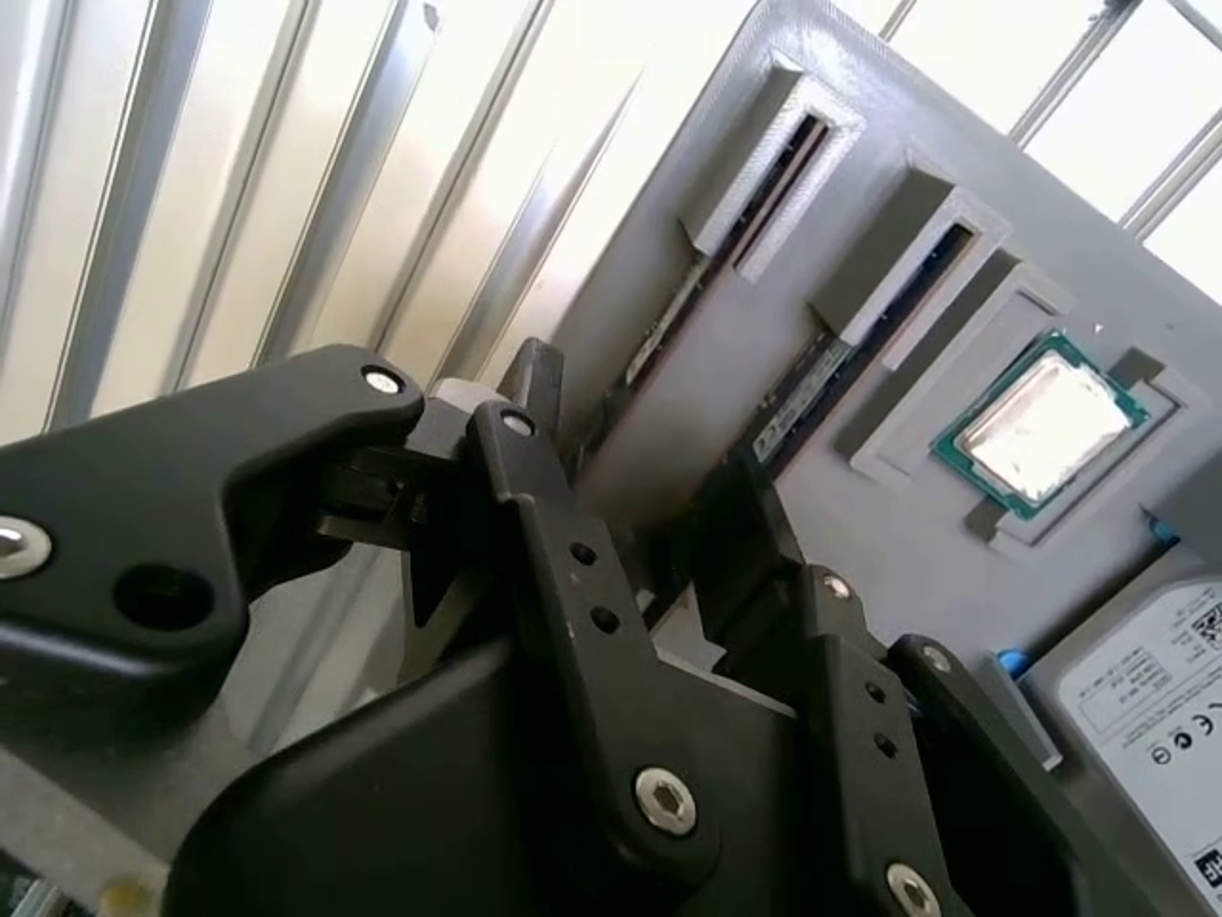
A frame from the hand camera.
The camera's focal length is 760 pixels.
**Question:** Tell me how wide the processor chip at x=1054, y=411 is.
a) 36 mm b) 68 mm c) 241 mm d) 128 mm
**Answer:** a

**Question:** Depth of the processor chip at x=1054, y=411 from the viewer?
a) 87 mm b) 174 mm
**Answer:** b

